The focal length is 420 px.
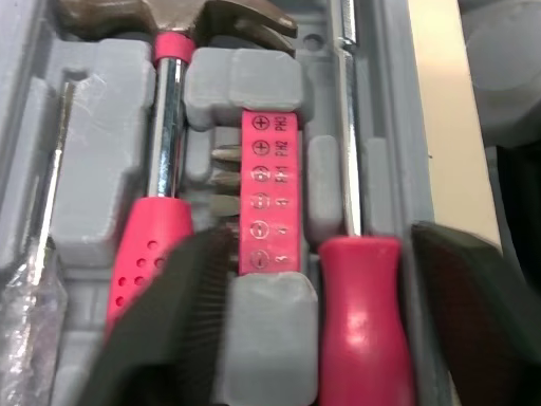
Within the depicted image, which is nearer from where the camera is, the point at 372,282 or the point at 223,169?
the point at 372,282

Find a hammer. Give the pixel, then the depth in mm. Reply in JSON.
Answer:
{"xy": [165, 11], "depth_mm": 128}

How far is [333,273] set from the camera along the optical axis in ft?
0.338

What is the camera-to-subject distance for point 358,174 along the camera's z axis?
11.6 cm

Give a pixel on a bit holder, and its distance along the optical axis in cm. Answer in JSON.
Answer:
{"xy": [263, 190], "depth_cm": 11.3}

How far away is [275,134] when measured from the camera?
119 millimetres

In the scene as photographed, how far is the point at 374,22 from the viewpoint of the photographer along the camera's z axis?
0.133 meters

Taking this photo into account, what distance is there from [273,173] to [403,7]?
0.072 meters

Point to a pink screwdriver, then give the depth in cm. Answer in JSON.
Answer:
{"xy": [361, 348], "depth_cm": 9.5}

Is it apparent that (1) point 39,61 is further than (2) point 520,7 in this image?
No

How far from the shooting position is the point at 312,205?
0.114m

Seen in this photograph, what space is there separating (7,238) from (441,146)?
122mm

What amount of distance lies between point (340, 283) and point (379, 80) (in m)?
0.064

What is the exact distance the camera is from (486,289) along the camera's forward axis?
7.0cm

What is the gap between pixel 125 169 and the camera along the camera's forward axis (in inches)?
4.39

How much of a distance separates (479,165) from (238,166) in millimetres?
74

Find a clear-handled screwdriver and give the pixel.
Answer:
(28,317)

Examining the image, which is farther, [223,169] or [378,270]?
[223,169]

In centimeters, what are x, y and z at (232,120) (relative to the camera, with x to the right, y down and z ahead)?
(-1.1, -2.4, 12.4)

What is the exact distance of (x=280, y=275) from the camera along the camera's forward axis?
0.105 meters

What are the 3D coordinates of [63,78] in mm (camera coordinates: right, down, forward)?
(-62, -37, 127)
